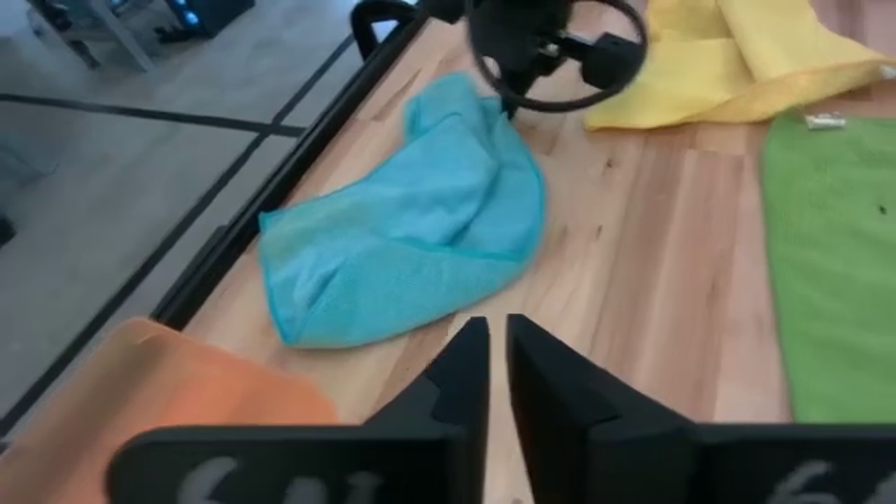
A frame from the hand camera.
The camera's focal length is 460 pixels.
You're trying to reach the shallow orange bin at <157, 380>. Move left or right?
left
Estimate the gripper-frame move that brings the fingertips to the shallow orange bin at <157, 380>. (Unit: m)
left 0.235, down 0.150 and forward 0.192
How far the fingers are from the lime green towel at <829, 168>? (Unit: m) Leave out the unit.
0.375
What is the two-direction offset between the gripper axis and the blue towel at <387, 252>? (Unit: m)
left 0.062 and down 0.063
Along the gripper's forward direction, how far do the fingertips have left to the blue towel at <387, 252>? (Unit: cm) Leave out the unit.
23.8
